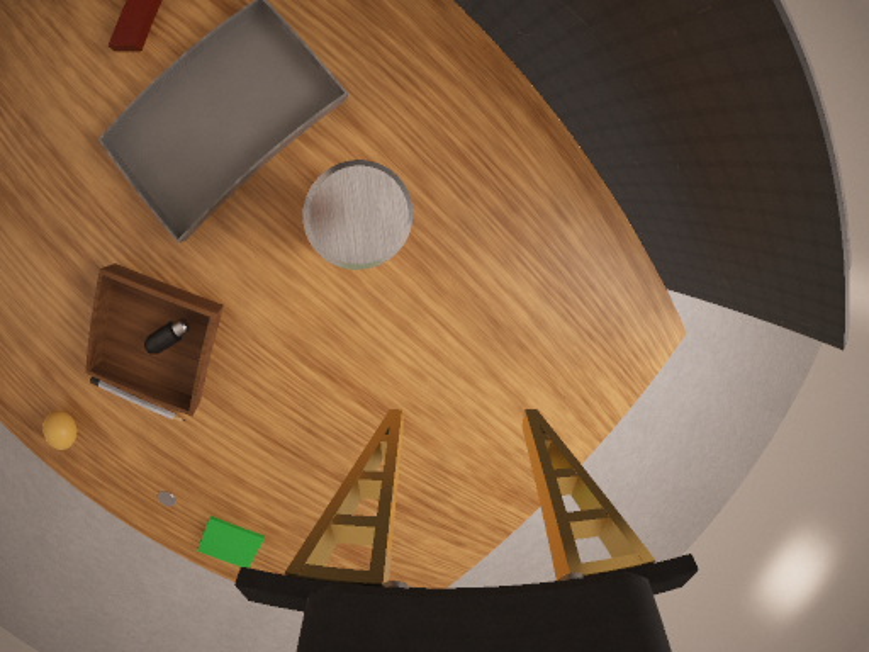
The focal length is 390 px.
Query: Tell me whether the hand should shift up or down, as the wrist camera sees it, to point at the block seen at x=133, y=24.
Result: up
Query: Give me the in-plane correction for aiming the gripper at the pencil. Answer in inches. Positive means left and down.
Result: (12.2, 4.6)
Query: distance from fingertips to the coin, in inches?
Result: 16.6
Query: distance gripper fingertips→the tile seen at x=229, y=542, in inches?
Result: 16.9
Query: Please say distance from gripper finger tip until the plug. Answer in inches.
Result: 11.5
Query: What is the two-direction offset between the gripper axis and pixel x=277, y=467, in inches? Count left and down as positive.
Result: (7.1, 8.6)
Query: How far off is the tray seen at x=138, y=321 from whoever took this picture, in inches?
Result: 11.3
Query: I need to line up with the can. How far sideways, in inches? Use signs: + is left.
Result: 2.2
